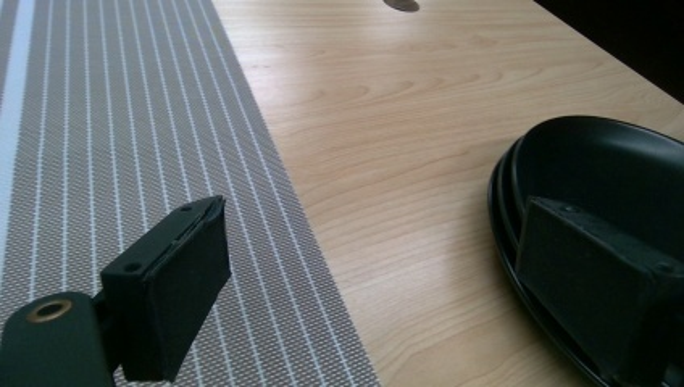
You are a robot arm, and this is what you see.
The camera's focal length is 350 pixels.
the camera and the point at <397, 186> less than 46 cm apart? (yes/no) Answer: Yes.
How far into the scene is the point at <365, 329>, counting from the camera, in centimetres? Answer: 18.3
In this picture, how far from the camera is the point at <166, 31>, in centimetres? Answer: 31.6
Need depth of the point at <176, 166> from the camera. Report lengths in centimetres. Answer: 22.5
